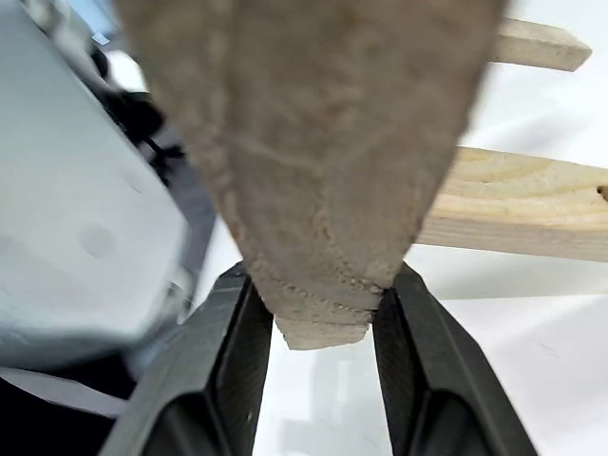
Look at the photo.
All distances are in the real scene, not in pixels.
Q: What's the straight distance from the spot at <334, 332> over to the spot at <152, 305>? Tell me briefly.
A: About 8 in.
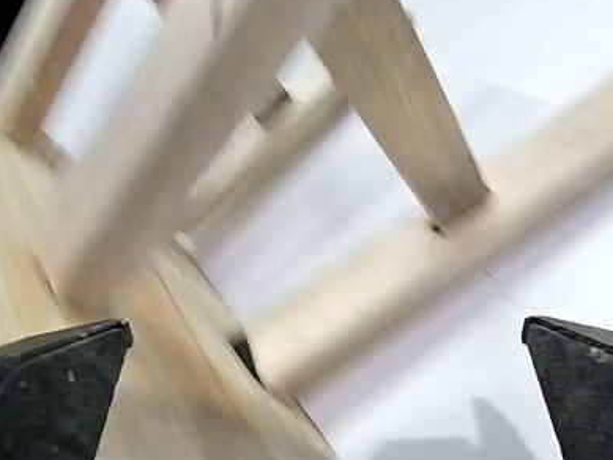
Q: What's the straight distance from the spot at <18, 411> over to the spot at <448, 238>? Tell me briefly.
A: About 6 in.
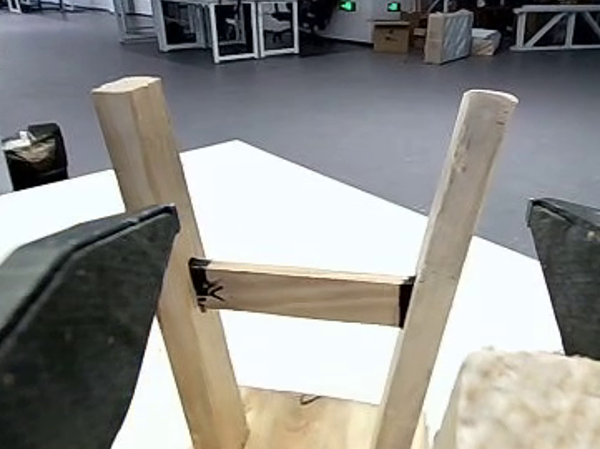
Q: What's the straight distance from the spot at <356, 444> over to the spot at <57, 202>? Tell me briefly.
A: About 22 in.
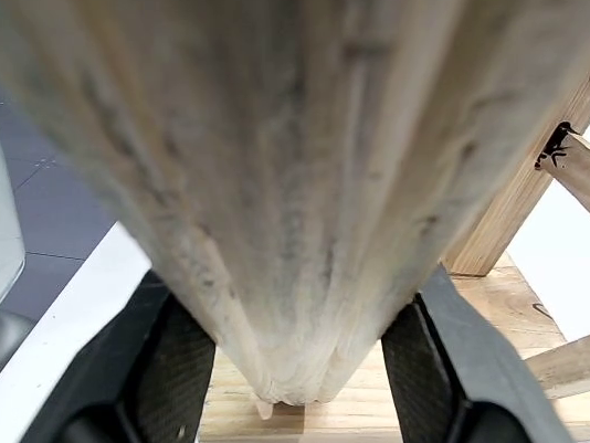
Q: What's the straight distance from the spot at <508, 91> over to the spot at <136, 295>? Tell me briefly.
A: About 3 in.
